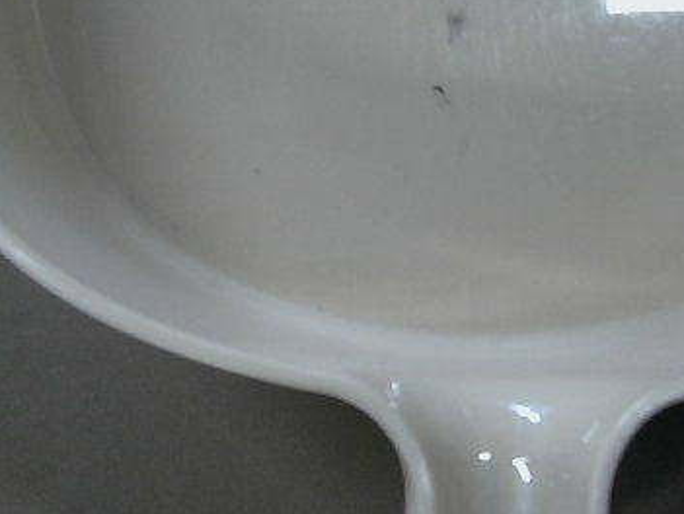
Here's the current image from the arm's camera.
[request] How much distance separates the camera from the point at (365,98)? Roughly is fine. Say it as you would aloud.
[reply] Twenty centimetres.
[request] How much distance separates the camera from the point at (308,166)? Roughly is fine. Say it as you would aloud.
[reply] Twenty centimetres.
[request] How much distance separates the camera from the point at (529,211)? Roughly is fine. Say it as you would aloud.
[reply] Twenty centimetres.
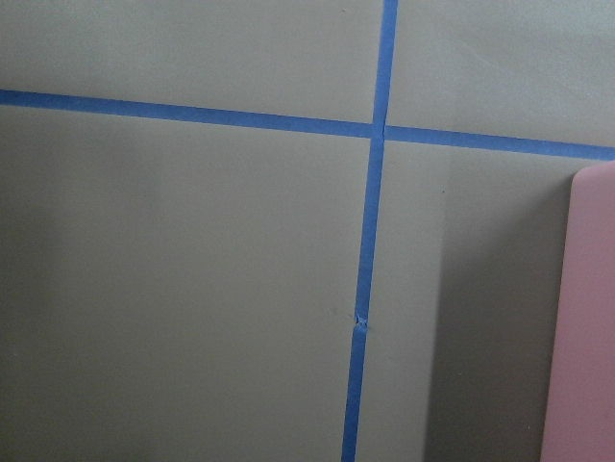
[request] How much distance separates the camera from the point at (495,82)? Roughly is fine. Say it as you would aloud.
[reply] Thirty-one centimetres.
[request] How much distance separates the camera from the point at (339,195)? Roughly is fine. Say it as you would aloud.
[reply] Thirty-one centimetres.
[request] How much distance separates the camera from the point at (354,38)? Roughly is fine. Say it as you would aloud.
[reply] Thirty centimetres.
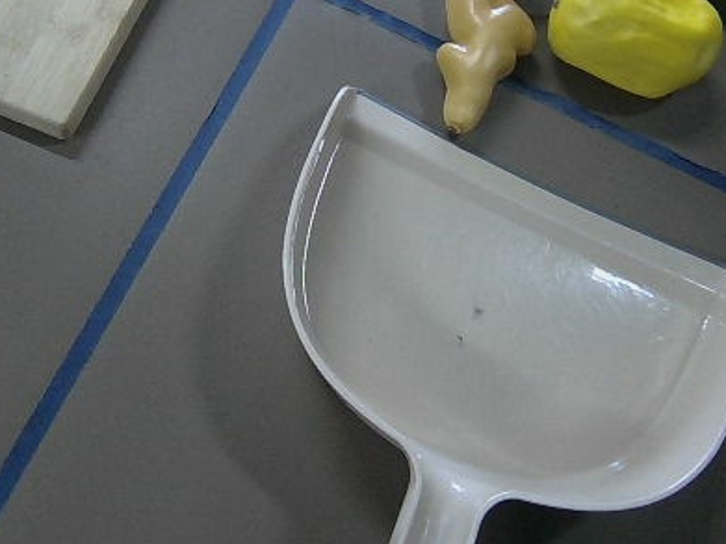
[request] How much distance separates the camera from the point at (39,418)? Roughly is fine. Say it as you would aloud.
[reply] Thirty-eight centimetres.
[request] How much distance separates the camera from the point at (416,481)? Roughly is fine. Say it as you would aloud.
[reply] Thirty-four centimetres.
[request] How much distance separates the camera from the point at (682,366)? Roughly is fine. Say it as you would aloud.
[reply] Forty-four centimetres.
